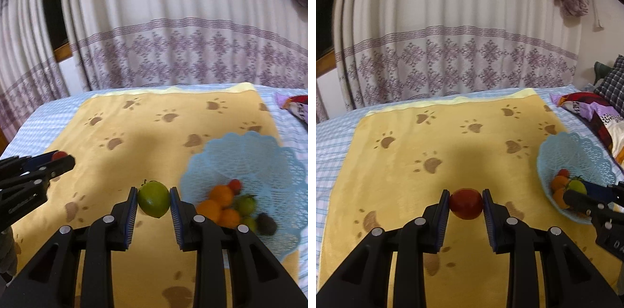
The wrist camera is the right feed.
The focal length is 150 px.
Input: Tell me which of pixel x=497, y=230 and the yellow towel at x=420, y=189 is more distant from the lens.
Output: The yellow towel at x=420, y=189 is more distant.
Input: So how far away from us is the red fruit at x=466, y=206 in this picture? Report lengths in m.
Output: 0.10 m, roughly.
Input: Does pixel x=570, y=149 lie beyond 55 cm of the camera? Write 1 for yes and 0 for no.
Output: 0
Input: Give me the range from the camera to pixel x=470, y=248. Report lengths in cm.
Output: Approximately 19 cm.
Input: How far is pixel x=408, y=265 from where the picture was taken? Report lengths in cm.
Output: 4 cm or so.
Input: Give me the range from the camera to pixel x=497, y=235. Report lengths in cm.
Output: Maybe 7 cm.
